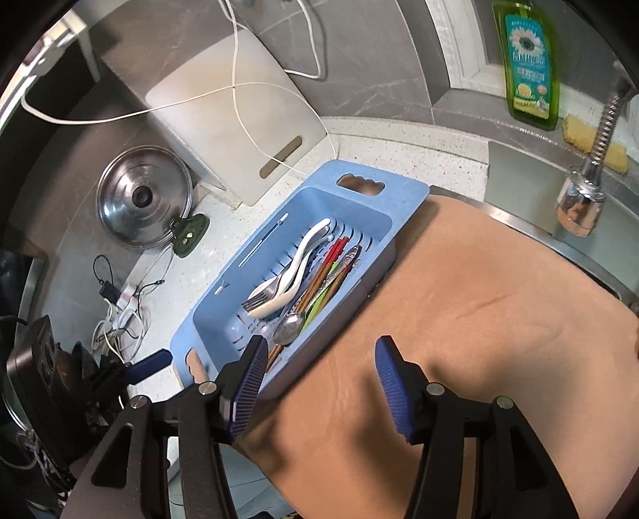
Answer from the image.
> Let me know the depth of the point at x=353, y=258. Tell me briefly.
Around 12.6 inches.
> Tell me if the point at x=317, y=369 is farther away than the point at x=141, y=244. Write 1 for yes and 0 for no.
0
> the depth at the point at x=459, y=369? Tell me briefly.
It's roughly 7.6 inches from the lens.
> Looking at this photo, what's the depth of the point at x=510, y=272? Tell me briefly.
That's 8.2 inches.
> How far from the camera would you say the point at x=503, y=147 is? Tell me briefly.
I'd say 7.9 inches.
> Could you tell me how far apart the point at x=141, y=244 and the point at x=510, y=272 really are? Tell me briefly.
Close to 31.9 inches.
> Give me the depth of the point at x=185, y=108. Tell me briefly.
The camera is 13.4 inches from the point at x=185, y=108.
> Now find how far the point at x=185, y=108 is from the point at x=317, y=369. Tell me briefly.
They're about 19.9 inches apart.
